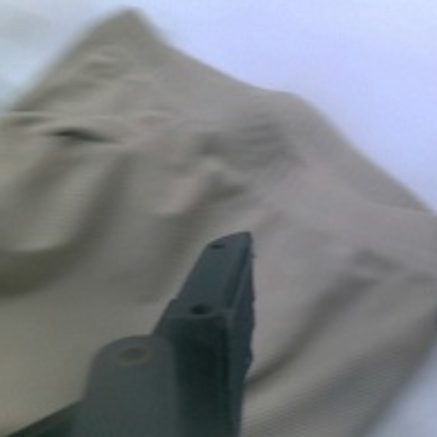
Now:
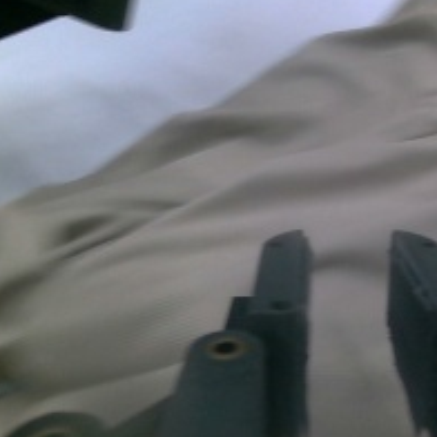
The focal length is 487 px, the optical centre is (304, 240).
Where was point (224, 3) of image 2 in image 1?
out of view
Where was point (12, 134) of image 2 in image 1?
out of view
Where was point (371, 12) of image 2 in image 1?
out of view
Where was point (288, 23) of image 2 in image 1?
out of view
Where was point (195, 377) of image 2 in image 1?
on the gripper
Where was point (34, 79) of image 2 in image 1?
out of view
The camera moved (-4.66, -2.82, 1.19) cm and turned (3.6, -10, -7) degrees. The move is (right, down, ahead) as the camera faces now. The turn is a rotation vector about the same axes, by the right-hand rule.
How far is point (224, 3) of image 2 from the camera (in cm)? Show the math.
Match in image 1: out of view, so can't triangulate
Depth ≈ 42.3 cm
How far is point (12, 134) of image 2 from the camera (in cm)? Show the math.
Match in image 1: out of view, so can't triangulate
Depth ≈ 32.5 cm
